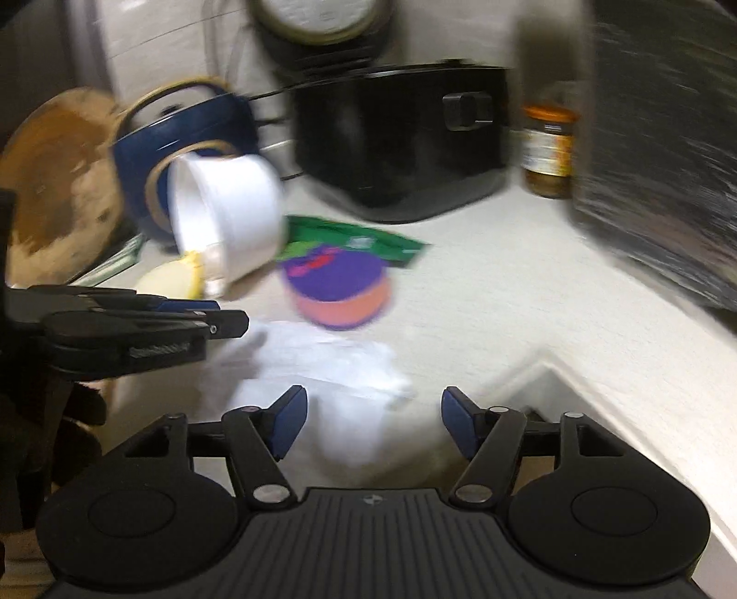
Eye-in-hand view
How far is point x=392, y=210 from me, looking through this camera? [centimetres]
36.4 cm.
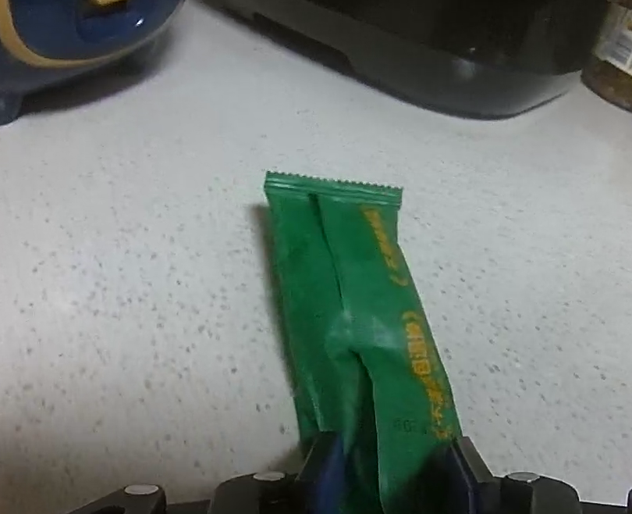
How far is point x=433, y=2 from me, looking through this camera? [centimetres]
31.7 cm.
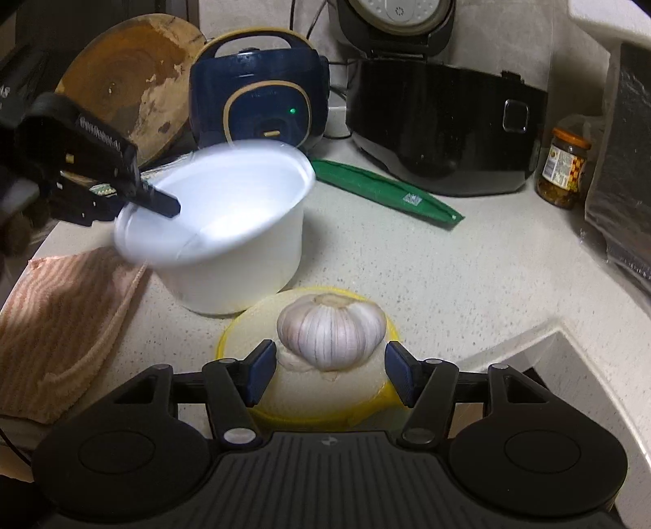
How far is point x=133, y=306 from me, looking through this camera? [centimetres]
21.5 cm.
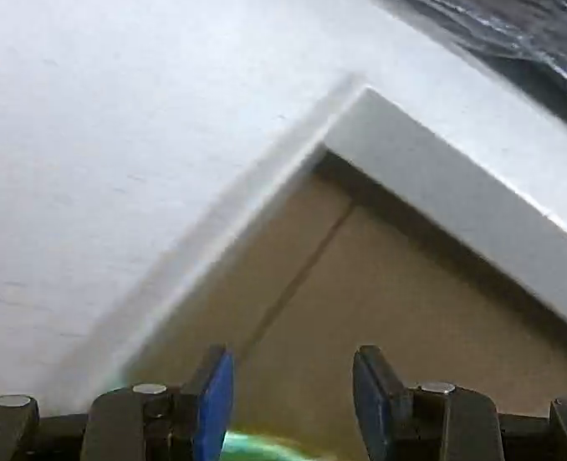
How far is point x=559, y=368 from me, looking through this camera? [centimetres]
41.0 cm.
